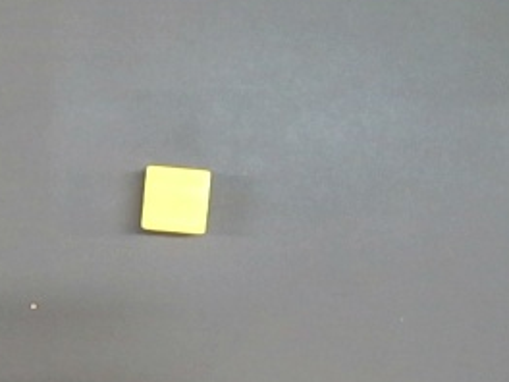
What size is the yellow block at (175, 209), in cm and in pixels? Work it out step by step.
Physical size ≈ 5.0 cm
Endpoints: (173, 233), (179, 168)
Size in the image = √((179 − 173)² + (233 − 168)²) = 65 px
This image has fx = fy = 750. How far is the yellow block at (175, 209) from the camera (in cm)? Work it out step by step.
Depth = focal length × physical size / size in the image = 750 × 5.0 / 65 = 57.7 cm
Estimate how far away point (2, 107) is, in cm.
61.1
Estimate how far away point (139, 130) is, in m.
0.612
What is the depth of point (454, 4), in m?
0.596
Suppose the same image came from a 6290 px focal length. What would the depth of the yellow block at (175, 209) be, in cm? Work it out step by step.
Depth = focal length × physical size / size in the image = 6290 × 5.0 / 65 = 483.8 cm
